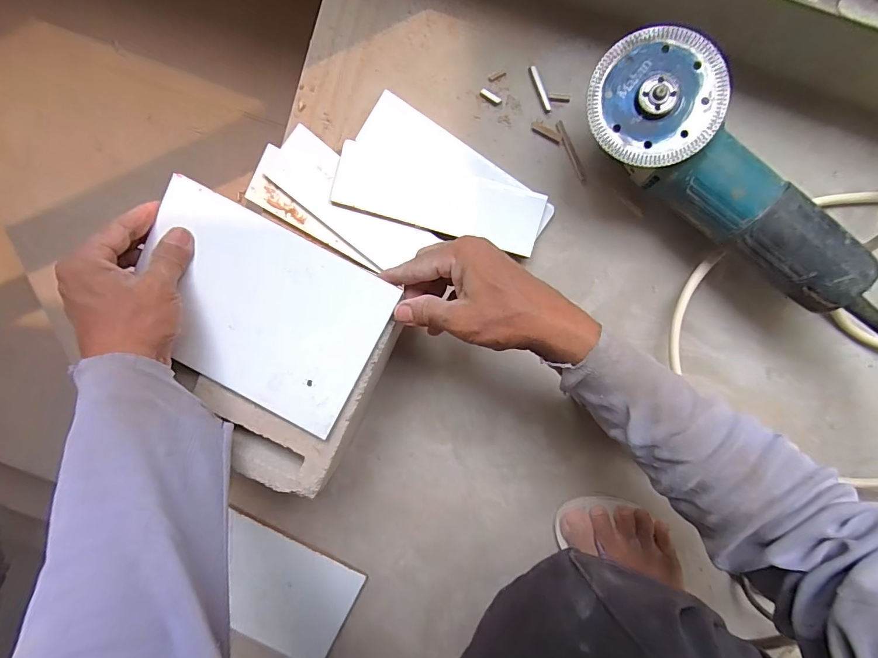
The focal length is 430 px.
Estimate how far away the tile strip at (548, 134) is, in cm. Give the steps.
Endpoints: (531, 124), (561, 139)
Physical size ~ 3.2 cm
Apparent size = sqrt((561 - 531)**2 + (139 - 124)**2) = 34 px
Distance from the camera = focal length * physical size / apparent size = 430 * 3.2 / 34 = 40.5 cm
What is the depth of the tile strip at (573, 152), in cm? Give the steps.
Endpoints: (557, 122), (585, 183)
Physical size ~ 6.4 cm
Apparent size = sqrt((585 - 557)**2 + (183 - 122)**2) = 67 px
Distance from the camera = focal length * physical size / apparent size = 430 * 6.4 / 67 = 41.1 cm
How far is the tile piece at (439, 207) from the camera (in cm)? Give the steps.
Endpoints: (337, 168), (540, 227)
Physical size ~ 20.5 cm
Apparent size = sqrt((540 - 337)**2 + (227 - 168)**2) = 211 px
Distance from the camera = focal length * physical size / apparent size = 430 * 20.5 / 211 = 41.8 cm
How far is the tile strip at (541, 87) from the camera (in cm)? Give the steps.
Endpoints: (531, 65), (549, 113)
Physical size ~ 4.7 cm
Apparent size = sqrt((549 - 531)**2 + (113 - 65)**2) = 51 px
Distance from the camera = focal length * physical size / apparent size = 430 * 4.7 / 51 = 39.6 cm
